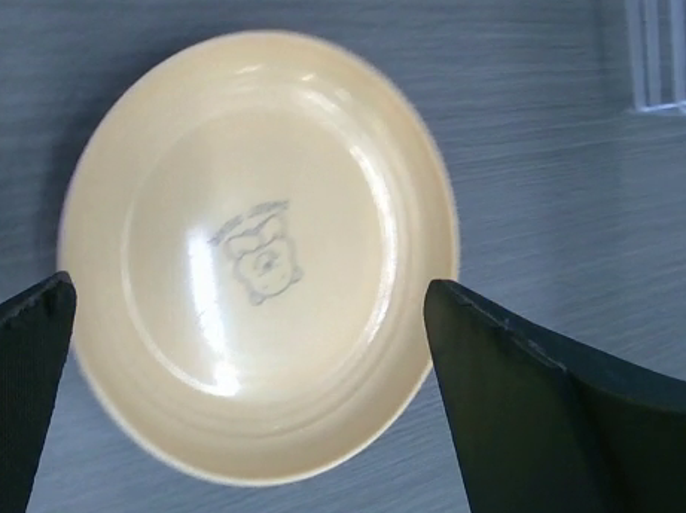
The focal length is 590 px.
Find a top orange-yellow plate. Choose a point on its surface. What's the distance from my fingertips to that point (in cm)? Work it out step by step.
Where the fingertips would meet: at (254, 286), depth ≈ 14.9 cm
Top orange-yellow plate: at (261, 226), depth ≈ 29.0 cm
Forward = object depth - fingertip depth = 29.0 - 14.9 = 14.1 cm
Right of the fingertips ≈ 0.0 cm
Down from the fingertips ≈ -1.2 cm
Straight-line distance = sqrt(forward^2 + right^2 + down^2) = sqrt(14.1^2 + 0.0^2 + (-1.2)^2) = 14.2 cm
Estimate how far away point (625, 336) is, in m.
0.43
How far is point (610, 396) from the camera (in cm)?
7.3
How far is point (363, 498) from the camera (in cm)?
33.2
